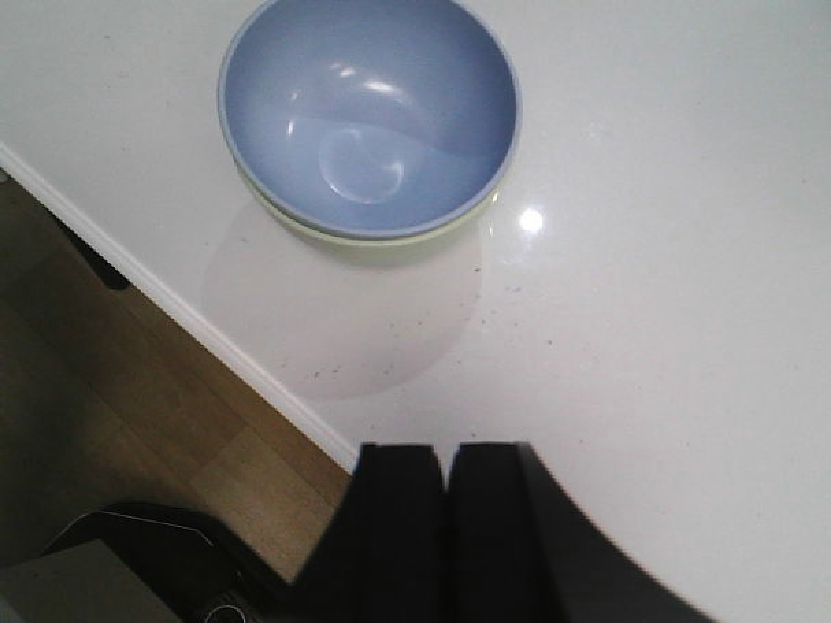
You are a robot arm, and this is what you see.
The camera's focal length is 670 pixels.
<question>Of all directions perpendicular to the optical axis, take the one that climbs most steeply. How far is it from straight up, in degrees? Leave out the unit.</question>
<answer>66</answer>
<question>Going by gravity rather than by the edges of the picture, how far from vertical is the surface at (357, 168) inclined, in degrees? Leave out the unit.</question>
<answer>84</answer>
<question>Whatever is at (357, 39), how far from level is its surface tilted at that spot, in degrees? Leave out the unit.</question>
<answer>75</answer>
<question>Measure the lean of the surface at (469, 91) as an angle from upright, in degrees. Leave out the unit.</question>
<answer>27</answer>
